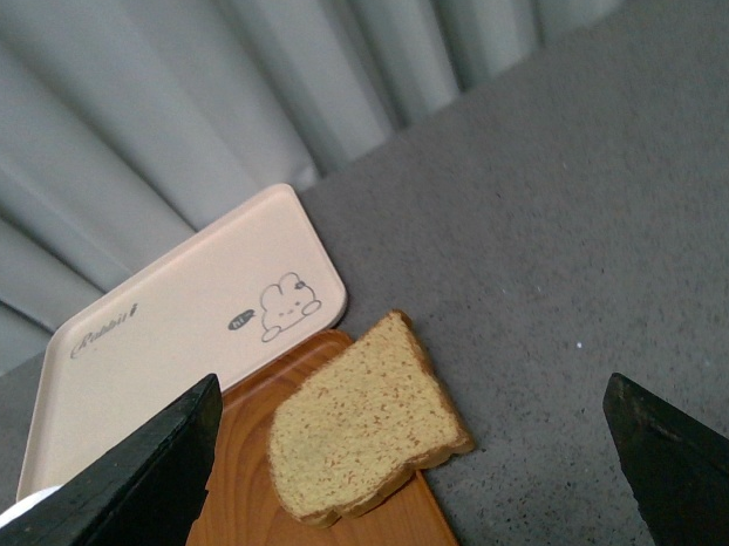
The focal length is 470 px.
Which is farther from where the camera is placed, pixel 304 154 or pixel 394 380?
pixel 304 154

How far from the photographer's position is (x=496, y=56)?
58.5 cm

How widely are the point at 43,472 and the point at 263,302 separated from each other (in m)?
0.28

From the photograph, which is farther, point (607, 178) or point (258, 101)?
point (258, 101)

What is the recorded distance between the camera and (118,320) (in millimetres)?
579

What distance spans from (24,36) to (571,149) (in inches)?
20.34

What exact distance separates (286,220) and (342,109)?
151 mm

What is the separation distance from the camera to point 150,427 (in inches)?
3.15

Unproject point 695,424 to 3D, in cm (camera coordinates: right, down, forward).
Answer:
(5.8, 2.7, 8.1)

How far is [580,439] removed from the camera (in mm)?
280

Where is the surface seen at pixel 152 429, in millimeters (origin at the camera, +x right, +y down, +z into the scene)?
(-36, 27, 79)

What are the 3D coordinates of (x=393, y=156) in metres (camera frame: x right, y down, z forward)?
(0.034, -0.138, 0.555)

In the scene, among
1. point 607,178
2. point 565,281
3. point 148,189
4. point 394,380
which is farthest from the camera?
point 148,189

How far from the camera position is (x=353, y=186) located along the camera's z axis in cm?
55.0

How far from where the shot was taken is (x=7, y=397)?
1.914 feet

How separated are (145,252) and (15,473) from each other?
27.5 centimetres

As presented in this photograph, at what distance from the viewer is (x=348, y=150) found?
23.96 inches

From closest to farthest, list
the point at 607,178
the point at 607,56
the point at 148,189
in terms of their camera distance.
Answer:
the point at 607,178, the point at 607,56, the point at 148,189

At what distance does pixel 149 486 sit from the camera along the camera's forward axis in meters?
0.07

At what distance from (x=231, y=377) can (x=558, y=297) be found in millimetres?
296

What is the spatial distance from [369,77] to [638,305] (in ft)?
1.30

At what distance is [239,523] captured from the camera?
341 mm

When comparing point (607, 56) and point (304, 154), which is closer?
point (607, 56)
